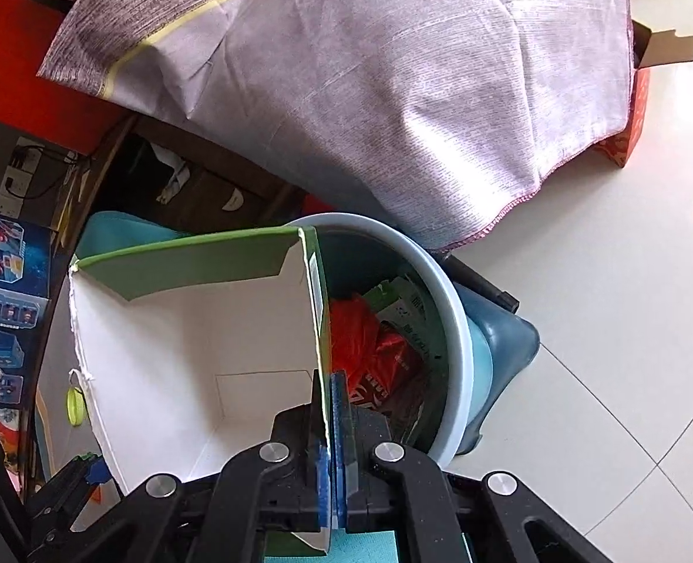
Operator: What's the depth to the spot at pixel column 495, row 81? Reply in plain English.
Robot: In this image, the depth of the spot at pixel column 495, row 81 is roughly 20.8 cm.
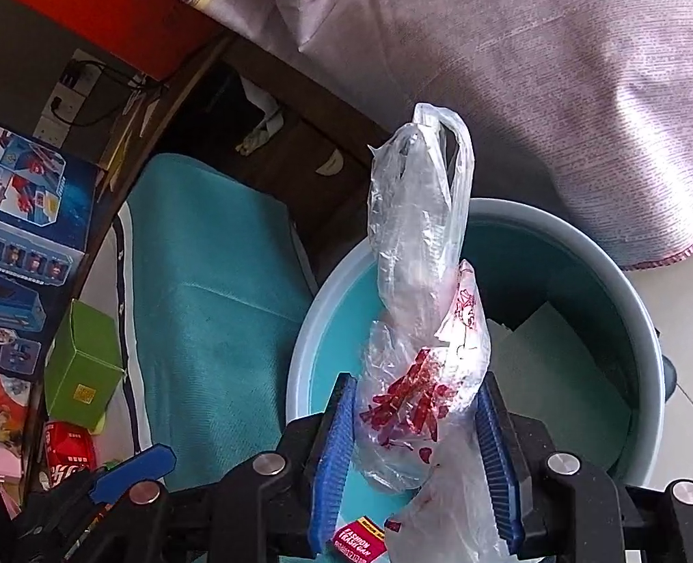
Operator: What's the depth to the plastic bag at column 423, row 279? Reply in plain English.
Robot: In this image, the depth of the plastic bag at column 423, row 279 is roughly 11.2 cm.
